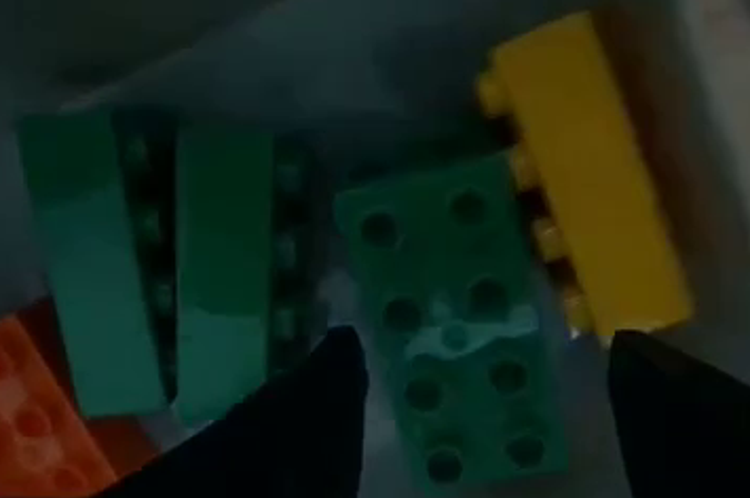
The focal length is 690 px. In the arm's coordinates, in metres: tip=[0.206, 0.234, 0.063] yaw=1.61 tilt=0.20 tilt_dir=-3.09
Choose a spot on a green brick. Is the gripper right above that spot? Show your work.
Green brick: pixel (440, 260)
Where the gripper would land: (489, 338)
Gap right in the image ≈ -0.008 m
Gap up in the image ≈ 0.015 m
Image right, in the arm's axes = (cos(yaw), sin(yaw)) = (cos(1.61), sin(1.61)) = (-0.039, 0.999)
Image up, in the arm's axes = (-sin(yaw), cos(yaw)) = (-0.999, -0.039)
Move = gap right * image right + gap up * image up = -0.008 * (-0.039, 0.999) + 0.015 * (-0.999, -0.039) = (-0.015, -0.009) m
Goal = tip + move = (0.206, 0.234) + (-0.015, -0.009) = (0.191, 0.225) m
Distance to move = sqrt((-0.015)^2 + (-0.009)^2) = 0.017 m
Lined up (within 0.02 m)? 0.017 < 0.02, so yes
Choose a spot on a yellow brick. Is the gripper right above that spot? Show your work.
Yellow brick: pixel (548, 83)
Where the gripper would land: (489, 338)
Gap right in the image ≈ 0.012 m
Gap up in the image ≈ 0.048 m
Image right, in the arm's axes = (cos(yaw), sin(yaw)) = (cos(1.61), sin(1.61)) = (-0.039, 0.999)
Image up, in the arm's axes = (-sin(yaw), cos(yaw)) = (-0.999, -0.039)
Move = gap right * image right + gap up * image up = 0.012 * (-0.039, 0.999) + 0.048 * (-0.999, -0.039) = (-0.048, 0.010) m
Goal = tip + move = (0.206, 0.234) + (-0.048, 0.010) = (0.158, 0.244) m
Distance to move = sqrt((-0.048)^2 + 0.010^2) = 0.049 m
Lined up (within 0.02 m)? 0.049 >= 0.02, so no
